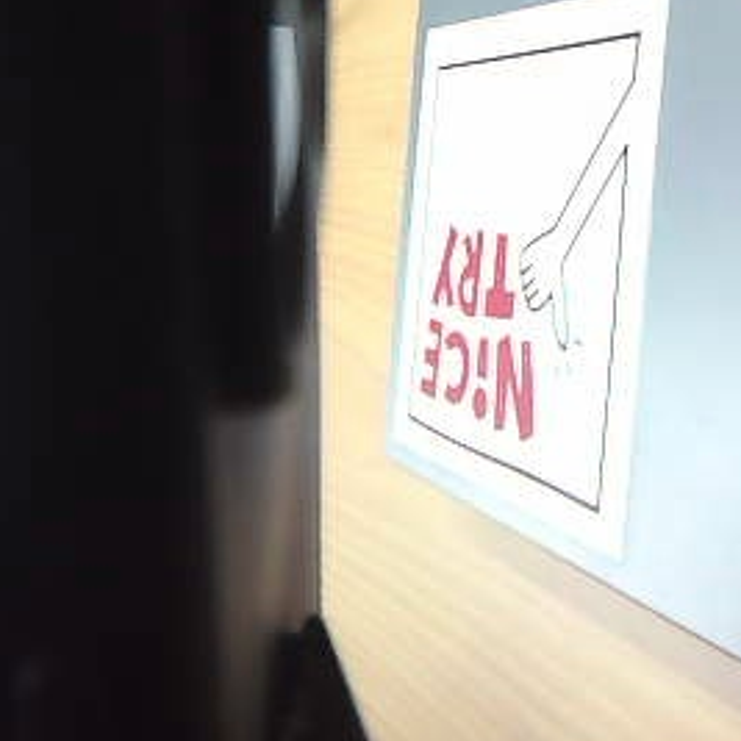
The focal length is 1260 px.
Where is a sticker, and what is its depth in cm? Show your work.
Position in the image: (542, 98)
Opposite edges: (504, 513), (549, 5)
Apparent span = √((549 − 504)² + (513 − 5)²) = 510 px
Real span ≈ 9.3 cm
Distance from the camera = focal length × real span / apparent span = 1260 × 9.3 / 510 = 23.0 cm
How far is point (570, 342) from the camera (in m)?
0.213
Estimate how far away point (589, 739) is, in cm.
23.4
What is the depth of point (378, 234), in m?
0.354
